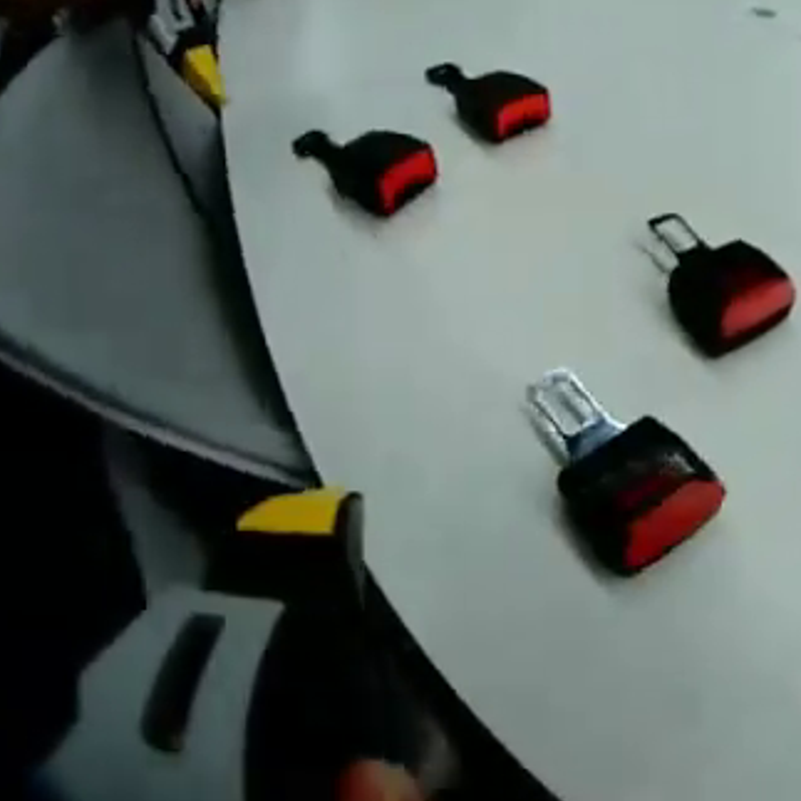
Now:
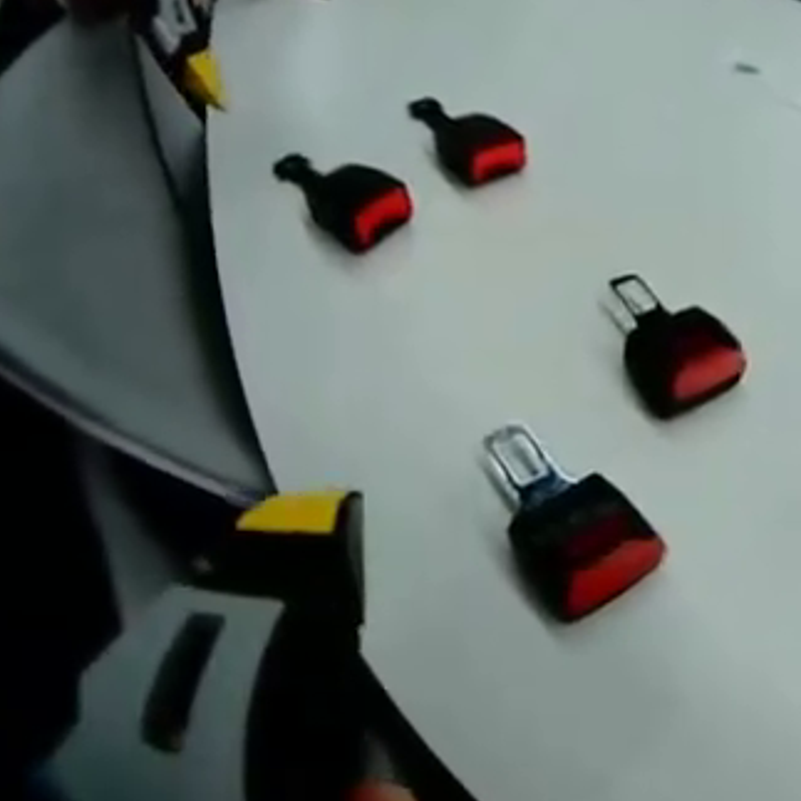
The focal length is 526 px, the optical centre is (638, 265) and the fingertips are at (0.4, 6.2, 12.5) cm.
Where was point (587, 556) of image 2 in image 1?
[643, 505]
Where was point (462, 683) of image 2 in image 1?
[510, 647]
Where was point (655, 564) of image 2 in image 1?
[716, 509]
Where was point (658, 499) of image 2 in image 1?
[714, 442]
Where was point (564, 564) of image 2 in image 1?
[619, 515]
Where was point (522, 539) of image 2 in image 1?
[572, 491]
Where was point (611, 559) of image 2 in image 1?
[669, 506]
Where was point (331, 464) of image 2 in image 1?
[365, 433]
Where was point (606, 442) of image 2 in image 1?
[655, 383]
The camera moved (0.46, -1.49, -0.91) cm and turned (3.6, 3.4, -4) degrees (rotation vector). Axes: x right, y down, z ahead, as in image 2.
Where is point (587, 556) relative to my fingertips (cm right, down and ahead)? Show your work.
In image 1: (643, 505)
Lens distortion: too large to triangulate
Depth by eye ≈ 17.3 cm
Right of the camera ≈ -1.9 cm
Down from the camera ≈ 10.8 cm
From the fingertips = (right, down, depth) − fingertips = (-1.9, 10.8, 17.3) − (0.4, 6.2, 12.5) = (-2.3, 4.6, 4.8) cm
Between the fingers? no
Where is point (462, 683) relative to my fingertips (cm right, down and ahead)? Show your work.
In image 1: (510, 647)
Lens distortion: too large to triangulate
Depth by eye ≈ 14.7 cm
Right of the camera ≈ -6.8 cm
Down from the camera ≈ 16.2 cm
From the fingertips = (right, down, depth) − fingertips = (-6.8, 16.2, 14.7) − (0.4, 6.2, 12.5) = (-7.2, 10.0, 2.2) cm
Between the fingers? no
